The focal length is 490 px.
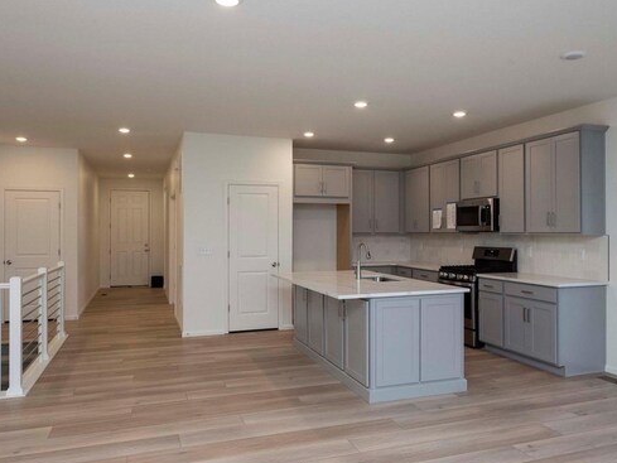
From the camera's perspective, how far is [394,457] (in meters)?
2.94

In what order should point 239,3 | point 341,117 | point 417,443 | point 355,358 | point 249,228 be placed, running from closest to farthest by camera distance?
point 239,3 < point 417,443 < point 355,358 < point 341,117 < point 249,228

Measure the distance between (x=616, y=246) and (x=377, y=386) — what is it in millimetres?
2700

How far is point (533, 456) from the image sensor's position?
9.60 ft

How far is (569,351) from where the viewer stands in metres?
4.53

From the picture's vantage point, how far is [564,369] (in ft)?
14.8

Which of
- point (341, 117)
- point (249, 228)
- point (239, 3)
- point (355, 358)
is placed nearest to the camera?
point (239, 3)

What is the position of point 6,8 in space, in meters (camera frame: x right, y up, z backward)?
(-1.69, 1.25, -2.75)

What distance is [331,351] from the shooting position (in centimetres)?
468

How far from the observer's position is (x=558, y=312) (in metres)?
4.48

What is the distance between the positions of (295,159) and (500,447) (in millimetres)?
4685

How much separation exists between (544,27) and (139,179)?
34.7ft

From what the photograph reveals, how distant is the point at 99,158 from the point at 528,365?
732 centimetres

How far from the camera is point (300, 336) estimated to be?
556cm

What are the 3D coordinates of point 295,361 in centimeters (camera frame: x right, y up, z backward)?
(-13, -135, -509)

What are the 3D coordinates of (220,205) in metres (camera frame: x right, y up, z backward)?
(-1.16, 0.35, -6.41)

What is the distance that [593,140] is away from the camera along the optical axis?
4.62m

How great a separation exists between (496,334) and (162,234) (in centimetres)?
908

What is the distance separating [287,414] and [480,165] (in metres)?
3.94

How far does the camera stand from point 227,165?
6.43 metres

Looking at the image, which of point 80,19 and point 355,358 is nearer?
point 80,19

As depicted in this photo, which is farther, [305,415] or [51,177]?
[51,177]

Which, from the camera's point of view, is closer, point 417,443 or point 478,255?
point 417,443
